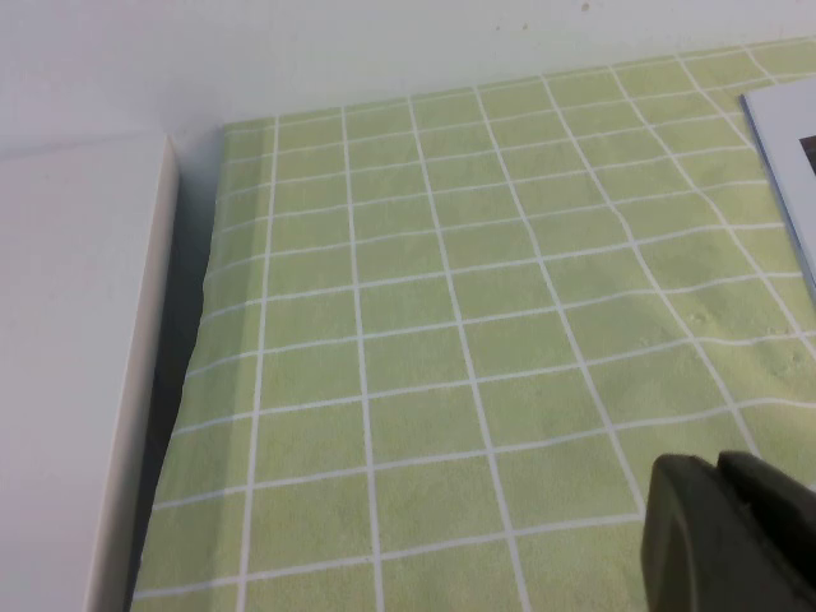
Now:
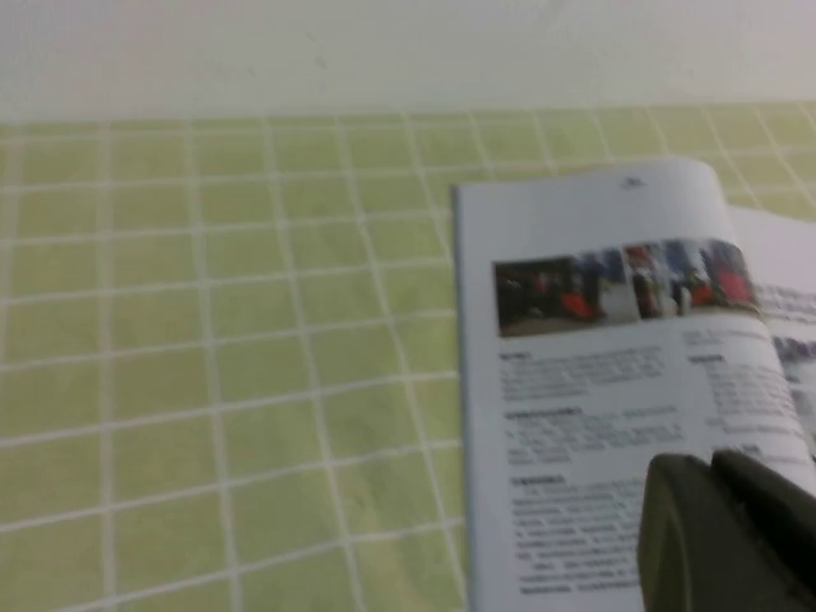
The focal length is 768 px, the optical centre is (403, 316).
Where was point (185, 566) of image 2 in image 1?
[535, 362]
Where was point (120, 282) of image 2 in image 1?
[438, 187]
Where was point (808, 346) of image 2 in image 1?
out of view
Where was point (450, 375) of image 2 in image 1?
[774, 225]
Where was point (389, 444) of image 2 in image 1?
[721, 274]
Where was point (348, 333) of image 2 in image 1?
[657, 202]
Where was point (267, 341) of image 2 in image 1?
[577, 212]
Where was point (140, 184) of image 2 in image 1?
[444, 128]
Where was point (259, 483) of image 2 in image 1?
[593, 306]
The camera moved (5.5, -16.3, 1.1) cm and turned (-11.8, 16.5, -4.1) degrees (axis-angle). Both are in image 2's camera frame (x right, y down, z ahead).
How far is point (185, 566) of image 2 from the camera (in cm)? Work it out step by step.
Same point in image 1: (535, 362)
Lens distortion: small
Corrected for the turn = (535, 362) rotated by (11.8, -16.5, 4.1) degrees = (314, 204)
Disparity in y = 204 − 566 = -362 px
Pixels from centre = 204 − 316 = -112 px
Depth = (focal length × move down − pixels from centre × move ahead) / disparity = (768 × (-16.3) − (-112) × 1.1) / (-362) = (-12518.4 − (-123.2)) / (-362) = -12395.2 / (-362) = 34.2 cm
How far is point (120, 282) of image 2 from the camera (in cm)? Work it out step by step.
Same point in image 1: (438, 187)
Lens distortion: small
Corrected for the turn = (438, 187) rotated by (11.8, -16.5, 4.1) degrees = (224, 4)
Disparity in y = 4 − 282 = -278 px
Pixels from centre = 4 − 316 = -312 px
Depth = (focal length × move down − pixels from centre × move ahead) / disparity = (768 × (-16.3) − (-312) × 1.1) / (-278) = (-12518.4 − (-343.2)) / (-278) = -12175.2 / (-278) = 43.8 cm
